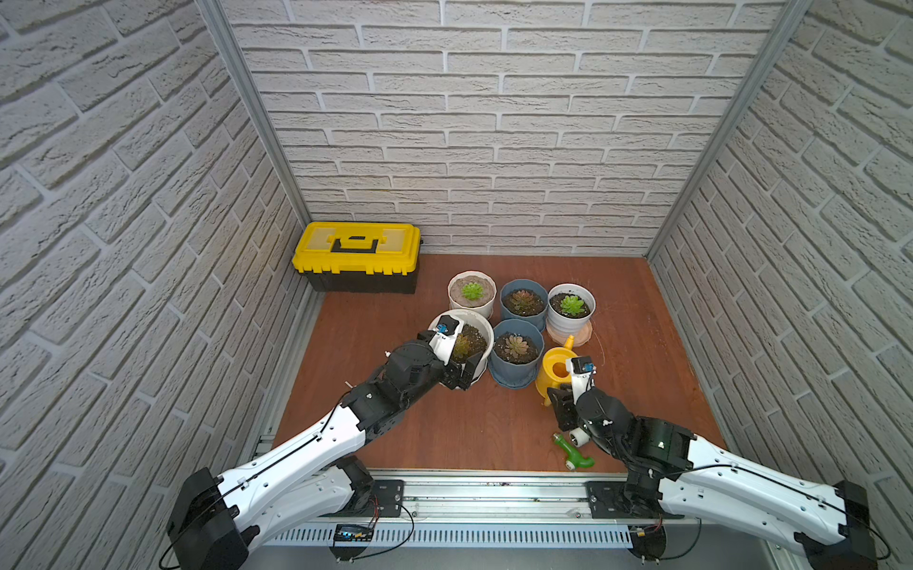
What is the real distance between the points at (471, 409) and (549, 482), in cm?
24.6
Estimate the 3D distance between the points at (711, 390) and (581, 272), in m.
0.502
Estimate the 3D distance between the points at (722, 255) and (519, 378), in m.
0.631
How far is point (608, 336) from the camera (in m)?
1.027
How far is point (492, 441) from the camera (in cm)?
83.9
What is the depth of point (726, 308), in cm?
90.8
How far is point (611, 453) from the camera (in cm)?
58.5
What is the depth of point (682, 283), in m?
1.093
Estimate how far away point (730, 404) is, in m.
0.892
